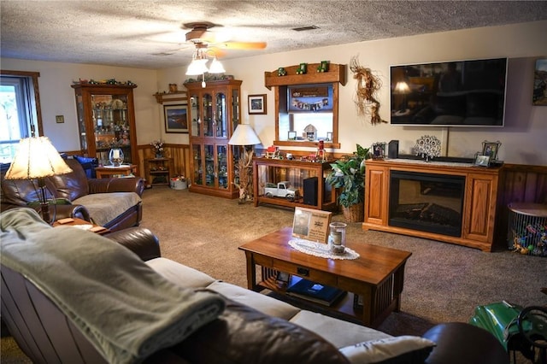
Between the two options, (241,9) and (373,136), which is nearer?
(241,9)

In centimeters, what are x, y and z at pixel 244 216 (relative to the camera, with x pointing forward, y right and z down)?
(527, -39, 47)

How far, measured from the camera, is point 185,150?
7508mm

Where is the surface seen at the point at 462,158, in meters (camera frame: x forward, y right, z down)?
(4.32, 2.10, -0.26)

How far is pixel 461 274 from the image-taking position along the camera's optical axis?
10.9 ft

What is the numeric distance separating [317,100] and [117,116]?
380 cm

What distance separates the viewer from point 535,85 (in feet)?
12.8

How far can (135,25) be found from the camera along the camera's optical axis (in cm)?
367

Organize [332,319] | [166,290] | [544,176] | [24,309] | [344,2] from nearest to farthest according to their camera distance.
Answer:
[166,290]
[24,309]
[332,319]
[344,2]
[544,176]

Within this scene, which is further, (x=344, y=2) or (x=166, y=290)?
(x=344, y=2)

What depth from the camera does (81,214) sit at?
347 centimetres

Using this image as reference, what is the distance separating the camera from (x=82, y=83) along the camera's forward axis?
6.36 m

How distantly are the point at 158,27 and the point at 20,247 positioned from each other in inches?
118

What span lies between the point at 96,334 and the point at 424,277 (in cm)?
289

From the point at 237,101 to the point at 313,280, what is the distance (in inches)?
176

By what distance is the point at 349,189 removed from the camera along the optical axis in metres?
4.79

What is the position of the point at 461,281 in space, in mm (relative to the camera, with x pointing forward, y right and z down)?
(3182, 1544, 816)

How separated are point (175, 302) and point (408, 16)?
3510mm

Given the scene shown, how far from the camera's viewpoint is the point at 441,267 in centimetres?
349

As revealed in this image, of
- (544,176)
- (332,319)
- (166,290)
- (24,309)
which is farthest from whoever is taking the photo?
(544,176)

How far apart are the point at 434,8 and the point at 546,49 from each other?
4.70 feet

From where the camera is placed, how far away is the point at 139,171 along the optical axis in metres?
7.50

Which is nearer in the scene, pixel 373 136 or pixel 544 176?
pixel 544 176
